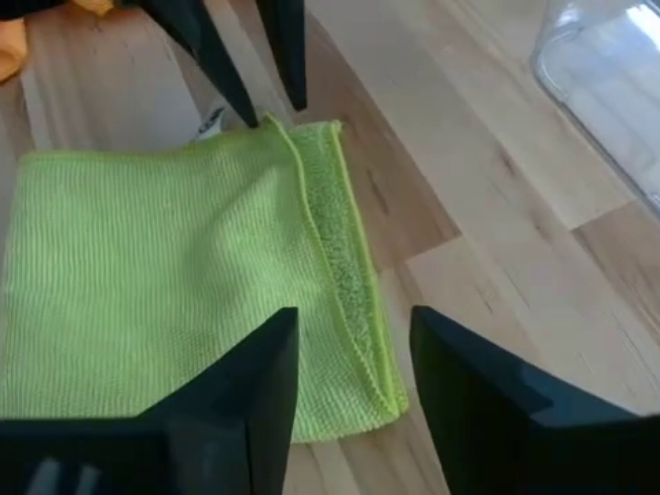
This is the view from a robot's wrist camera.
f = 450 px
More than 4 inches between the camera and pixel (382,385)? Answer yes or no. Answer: yes
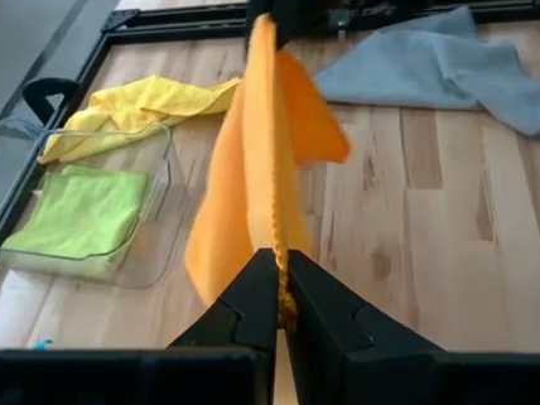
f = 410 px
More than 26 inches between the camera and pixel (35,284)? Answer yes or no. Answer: no
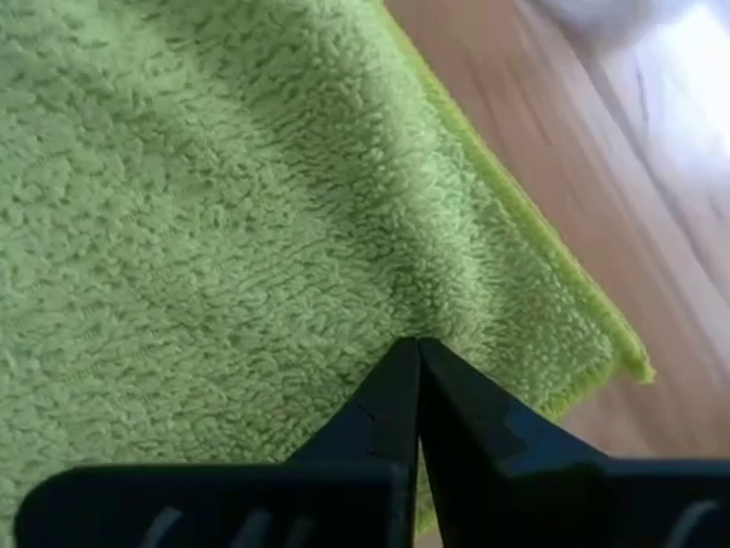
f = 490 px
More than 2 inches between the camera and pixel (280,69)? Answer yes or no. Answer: yes
